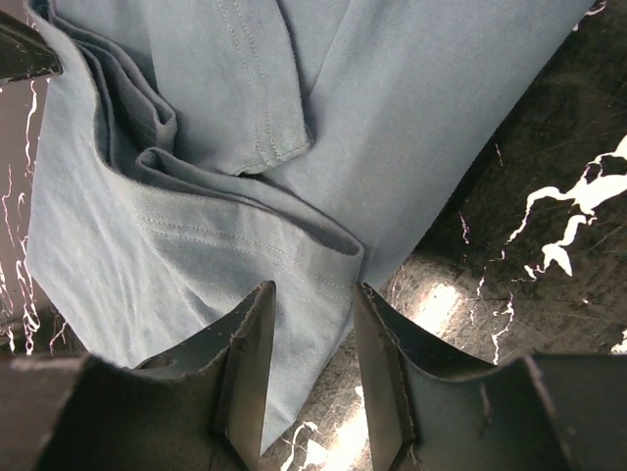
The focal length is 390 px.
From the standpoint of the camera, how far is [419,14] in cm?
12.2

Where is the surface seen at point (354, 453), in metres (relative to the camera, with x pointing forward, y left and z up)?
(0.215, -0.021, -0.121)

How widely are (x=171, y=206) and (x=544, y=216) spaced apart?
6.13 inches

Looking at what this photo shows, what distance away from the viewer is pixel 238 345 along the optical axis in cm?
8.6

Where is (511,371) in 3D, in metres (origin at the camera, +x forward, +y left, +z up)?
(0.036, -0.019, -0.013)

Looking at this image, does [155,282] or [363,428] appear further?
[155,282]

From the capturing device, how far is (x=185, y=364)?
7.2cm

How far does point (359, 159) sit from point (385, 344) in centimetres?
7.9

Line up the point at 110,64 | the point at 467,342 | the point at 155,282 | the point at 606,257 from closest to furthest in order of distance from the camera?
1. the point at 606,257
2. the point at 467,342
3. the point at 110,64
4. the point at 155,282

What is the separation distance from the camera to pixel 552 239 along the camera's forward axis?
13.9cm

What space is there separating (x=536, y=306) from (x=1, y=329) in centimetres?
51.7

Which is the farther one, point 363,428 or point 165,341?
point 165,341

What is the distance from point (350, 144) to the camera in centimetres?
14.6

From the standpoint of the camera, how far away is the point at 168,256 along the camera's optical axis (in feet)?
0.62

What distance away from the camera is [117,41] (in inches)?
7.76

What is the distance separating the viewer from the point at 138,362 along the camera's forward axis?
0.25 metres

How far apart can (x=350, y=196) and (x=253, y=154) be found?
0.151 ft

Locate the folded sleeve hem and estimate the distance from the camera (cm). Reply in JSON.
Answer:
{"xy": [328, 257], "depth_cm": 15.1}
